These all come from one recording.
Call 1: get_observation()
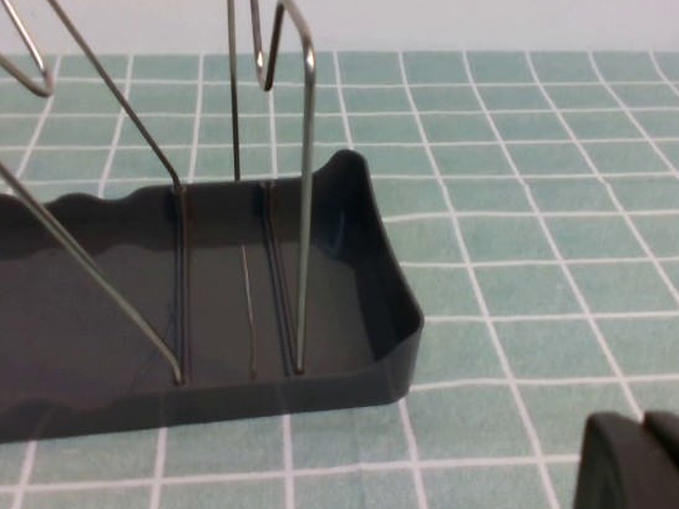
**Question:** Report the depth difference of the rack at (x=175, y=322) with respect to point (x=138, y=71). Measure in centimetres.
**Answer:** -18.9 centimeters

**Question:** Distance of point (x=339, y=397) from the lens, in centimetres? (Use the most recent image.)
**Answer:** 31.9 centimeters

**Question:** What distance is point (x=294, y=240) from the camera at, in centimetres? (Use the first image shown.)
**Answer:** 41.0 centimeters

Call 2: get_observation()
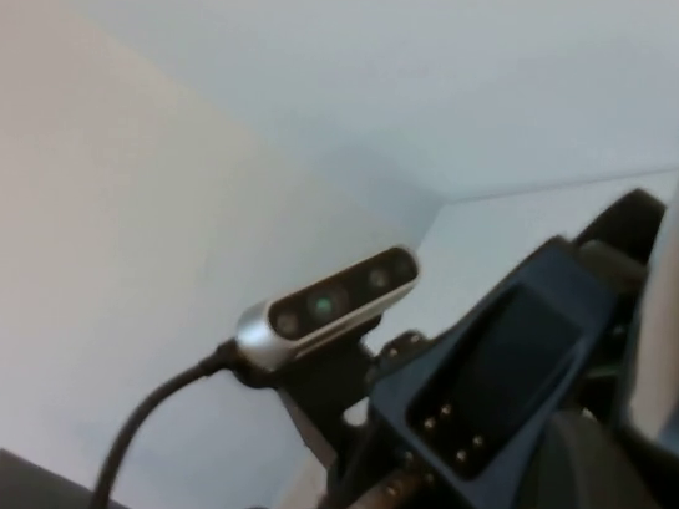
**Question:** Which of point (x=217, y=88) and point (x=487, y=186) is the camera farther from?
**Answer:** Point (x=217, y=88)

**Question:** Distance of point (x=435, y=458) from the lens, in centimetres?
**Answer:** 19.9 centimeters

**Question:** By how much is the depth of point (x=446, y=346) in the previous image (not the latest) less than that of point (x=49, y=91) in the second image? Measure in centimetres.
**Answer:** 79.6 centimeters

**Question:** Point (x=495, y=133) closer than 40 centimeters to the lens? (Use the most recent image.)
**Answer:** Nope

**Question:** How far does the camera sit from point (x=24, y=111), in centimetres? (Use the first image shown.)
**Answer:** 50.5 centimeters

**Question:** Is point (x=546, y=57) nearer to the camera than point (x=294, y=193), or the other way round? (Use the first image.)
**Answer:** Point (x=294, y=193)

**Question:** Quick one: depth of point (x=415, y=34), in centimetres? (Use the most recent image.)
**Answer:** 81.1 centimeters

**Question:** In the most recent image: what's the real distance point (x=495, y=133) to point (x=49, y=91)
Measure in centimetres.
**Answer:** 67.2 centimeters

